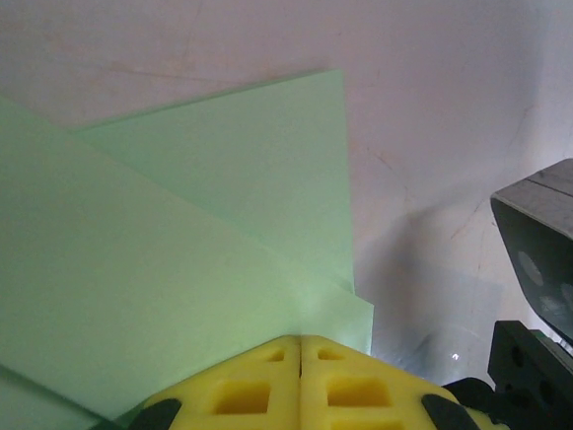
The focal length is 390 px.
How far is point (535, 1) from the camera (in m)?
0.16
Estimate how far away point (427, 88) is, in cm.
11.3
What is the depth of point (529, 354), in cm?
12.3
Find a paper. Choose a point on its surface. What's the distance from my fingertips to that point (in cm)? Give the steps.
Where the fingertips would meet: pixel (300, 355), depth ≈ 9.4 cm
Paper: pixel (117, 288), depth ≈ 6.0 cm
Forward = object depth - fingertip depth = 6.0 - 9.4 = -3.4 cm
Right of the fingertips ≈ -2.9 cm
Down from the fingertips ≈ -2.3 cm
Distance = √(forward² + right² + down²) = √((-3.4)² + (-2.9)² + (-2.3)²) = 5.0 cm
